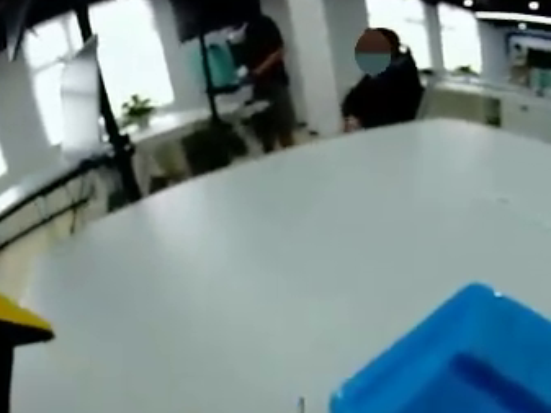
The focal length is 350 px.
Query: Say the depth of the spot at (198, 116). Use millimetres.
Result: 2208
Query: I need to know which is nearer the camera, the spot at (502, 38) or the spot at (314, 400).
Result: spot at (314, 400)
Query: Which is farther out, the spot at (548, 302) or the spot at (401, 159)?
Result: spot at (401, 159)
Query: distance from camera to the spot at (303, 209) (millimetres)?
Result: 449
